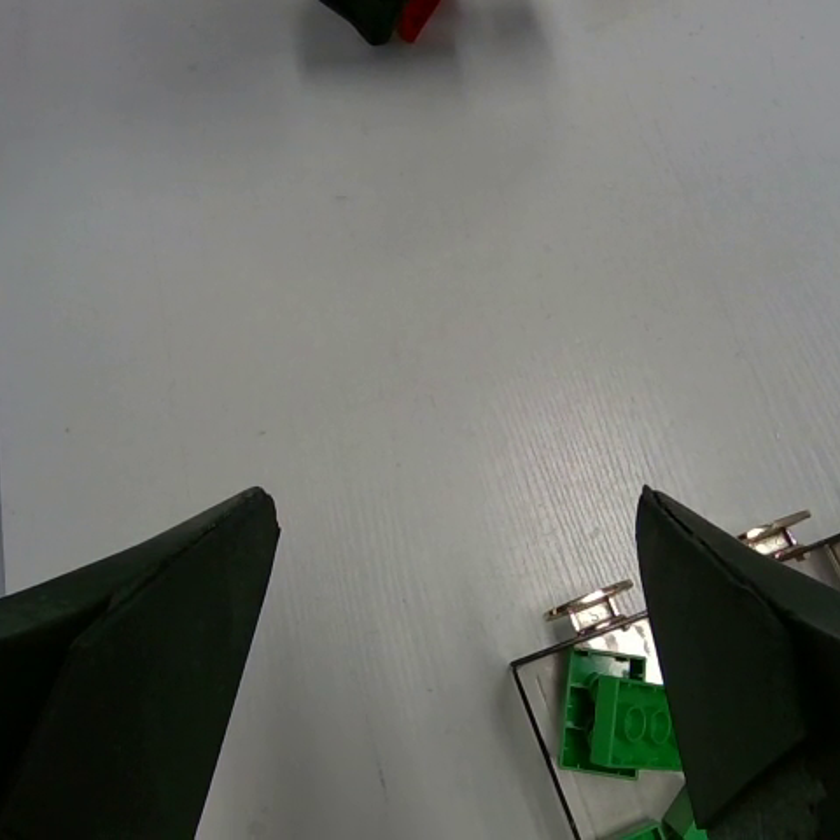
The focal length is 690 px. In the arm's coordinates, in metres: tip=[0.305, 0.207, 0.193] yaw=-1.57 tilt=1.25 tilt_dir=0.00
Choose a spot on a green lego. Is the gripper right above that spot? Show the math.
Green lego: at (632, 730)
Where the gripper would land: (471, 604)
Error right in the image ≈ 0.062 m
Error up in the image ≈ -0.052 m
Image right, in the arm's axes = (cos(yaw), sin(yaw)) = (cos(-1.57), sin(-1.57)) = (0.001, -1.000)
Image up, in the arm's axes = (-sin(yaw), cos(yaw)) = (1.000, 0.001)
Move = error right × image right + error up × image up = 0.062 × (0.001, -1.000) + (-0.052) × (1.000, 0.001) = (-0.052, -0.062) m
Target = tip + move = (0.305, 0.207) + (-0.052, -0.062) = (0.253, 0.145) m
Distance to move = √((-0.052)² + (-0.062)²) = 0.081 m
Lined up (within 0.02 m)? 0.081 ≥ 0.02, so no
